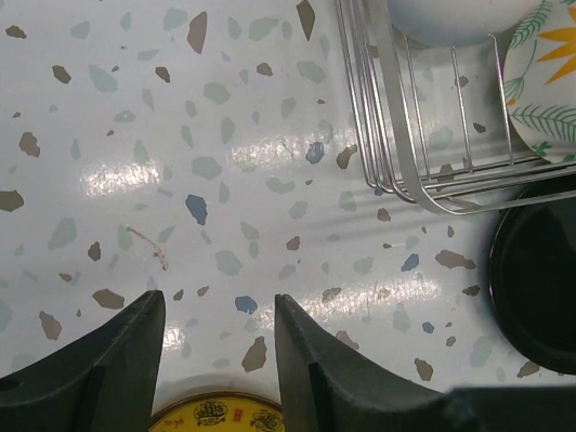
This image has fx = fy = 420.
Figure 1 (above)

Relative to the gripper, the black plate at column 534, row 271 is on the right.
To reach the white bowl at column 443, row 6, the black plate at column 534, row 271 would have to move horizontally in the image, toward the left.
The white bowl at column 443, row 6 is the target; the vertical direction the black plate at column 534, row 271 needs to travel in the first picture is up.
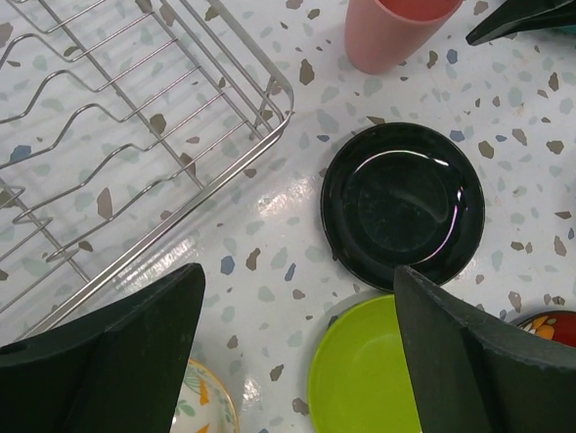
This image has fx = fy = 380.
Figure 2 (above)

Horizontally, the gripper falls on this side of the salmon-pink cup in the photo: left
